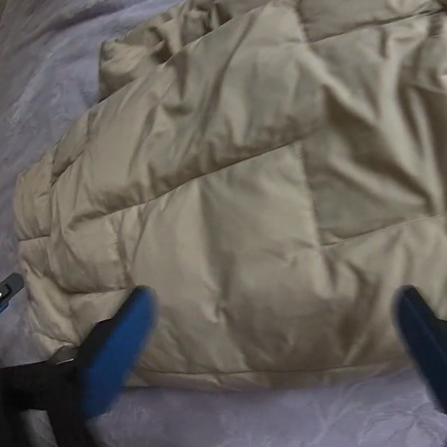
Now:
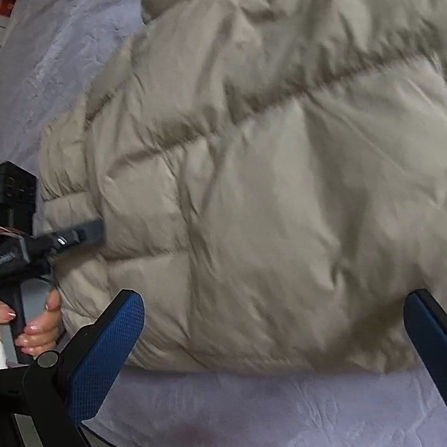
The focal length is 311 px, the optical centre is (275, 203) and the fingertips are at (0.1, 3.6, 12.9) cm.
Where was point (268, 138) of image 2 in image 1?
[175, 210]
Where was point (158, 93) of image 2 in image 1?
[103, 169]
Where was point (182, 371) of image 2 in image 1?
[131, 386]
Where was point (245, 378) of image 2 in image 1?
[181, 393]
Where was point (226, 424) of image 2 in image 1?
[168, 432]
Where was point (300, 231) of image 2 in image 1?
[194, 280]
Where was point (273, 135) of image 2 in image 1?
[178, 208]
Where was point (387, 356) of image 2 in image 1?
[270, 375]
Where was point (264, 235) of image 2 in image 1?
[171, 281]
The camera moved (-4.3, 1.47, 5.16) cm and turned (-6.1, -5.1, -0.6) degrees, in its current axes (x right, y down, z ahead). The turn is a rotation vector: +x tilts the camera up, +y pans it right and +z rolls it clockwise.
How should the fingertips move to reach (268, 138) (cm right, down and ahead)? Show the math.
In image 1: (175, 210)
Lens distortion: too large to triangulate
Estimated depth ≈ 14.2 cm
Right of the camera = (x − centre x) × depth ÷ focal length = (268 − 275) × 14.2 ÷ 311 = -0.3 cm
Down from the camera = (y − centre y) × depth ÷ focal length = (138 − 203) × 14.2 ÷ 311 = -3.0 cm
From the fingertips = (right, down, depth) − fingertips = (-0.3, -3.0, 14.2) − (0.1, 3.6, 12.9) = (-0.4, -6.6, 1.3) cm
Is that point where the fingertips would close? no
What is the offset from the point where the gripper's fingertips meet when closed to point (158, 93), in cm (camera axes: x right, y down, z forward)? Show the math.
In image 1: (103, 169)
Lens distortion: too large to triangulate
Estimated depth ≈ 17.1 cm
Right of the camera ≈ -7.1 cm
Down from the camera ≈ -6.7 cm
From the fingertips = (right, down, depth) − fingertips = (-7.1, -6.7, 17.1) − (0.1, 3.6, 12.9) = (-7.2, -10.3, 4.2) cm
Is that point where the fingertips would close? no
